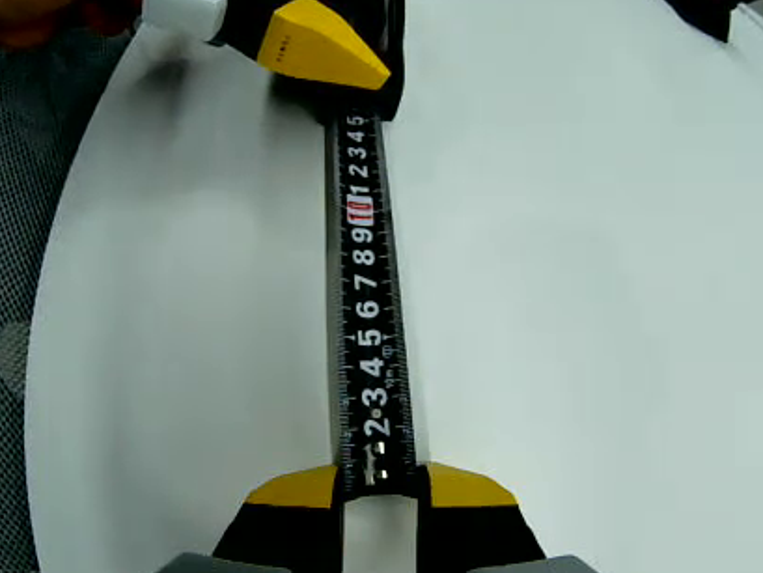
Input: Please report the distance between the lens and the tape measure. Answer in centimetres. Use a full sentence.
Output: The tape measure sits 11 centimeters from the camera.
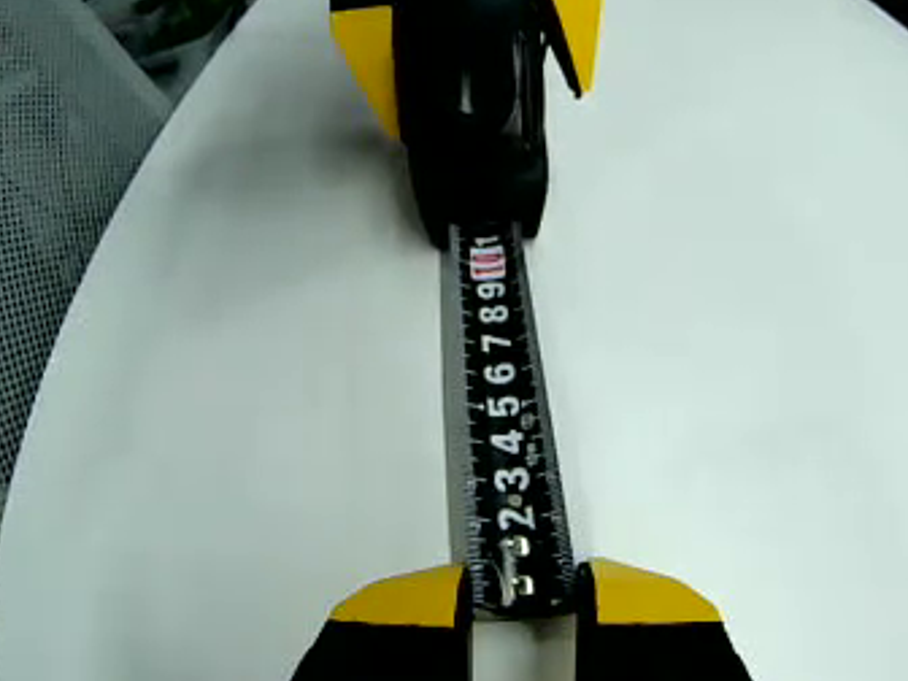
Input: Please report the distance between the lens and the tape measure. Answer in centimetres. Use a full sentence.
Output: The tape measure sits 12 centimeters from the camera.
